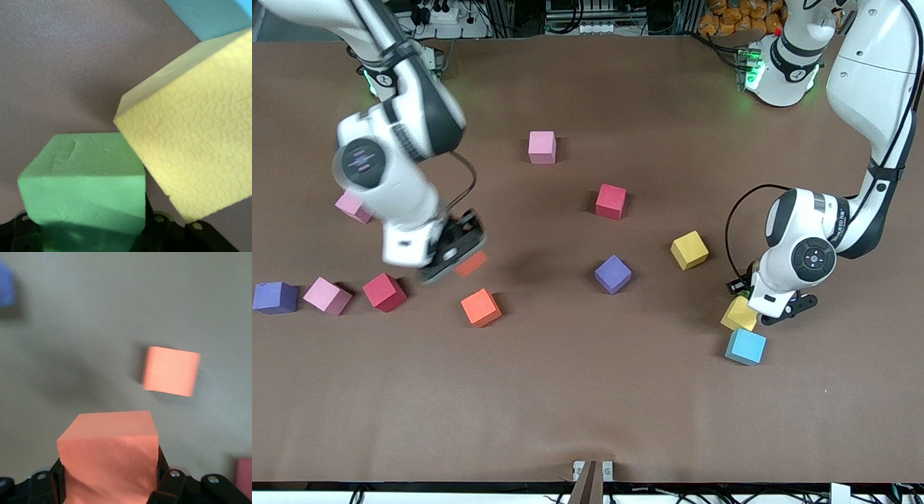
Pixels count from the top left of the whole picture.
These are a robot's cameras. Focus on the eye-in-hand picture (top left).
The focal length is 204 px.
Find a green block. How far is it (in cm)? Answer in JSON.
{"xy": [84, 180], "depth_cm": 9.4}
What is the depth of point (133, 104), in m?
0.085
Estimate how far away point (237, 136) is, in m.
0.078
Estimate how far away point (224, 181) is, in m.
0.083
